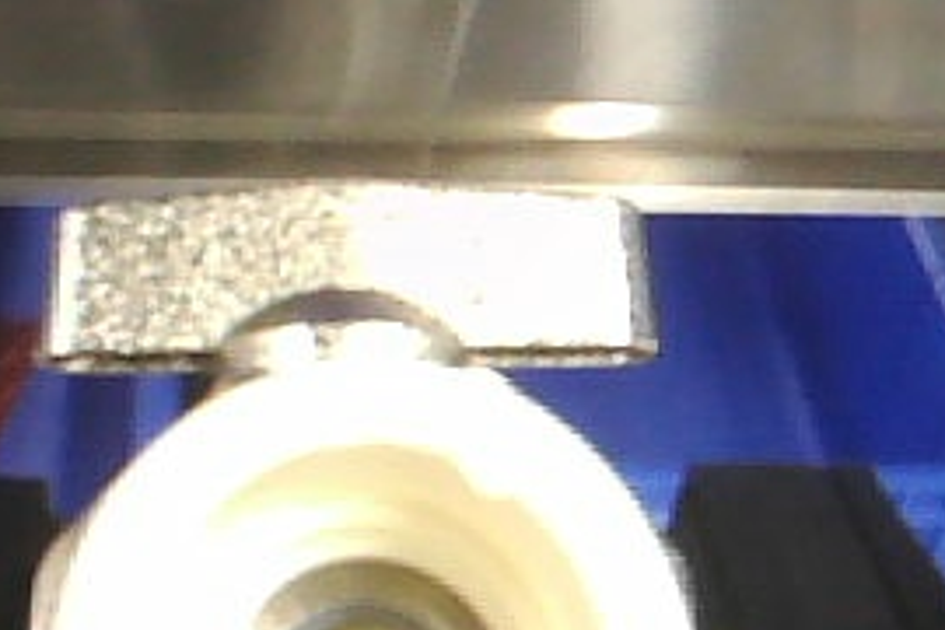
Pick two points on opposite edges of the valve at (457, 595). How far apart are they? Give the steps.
Actual size ≈ 3.6 cm
Edges: (40, 595), (684, 595)
Size in the image = 684 - 40 = 644 px
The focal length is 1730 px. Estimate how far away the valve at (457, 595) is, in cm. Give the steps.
Depth = focal length × actual size / size in the image = 1730 × 3.6 / 644 = 9.7 cm
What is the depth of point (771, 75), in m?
0.436
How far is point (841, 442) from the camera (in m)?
0.947
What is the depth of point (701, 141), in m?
0.445
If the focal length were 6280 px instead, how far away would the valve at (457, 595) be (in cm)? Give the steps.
Depth = focal length × actual size / size in the image = 6280 × 3.6 / 644 = 35.1 cm
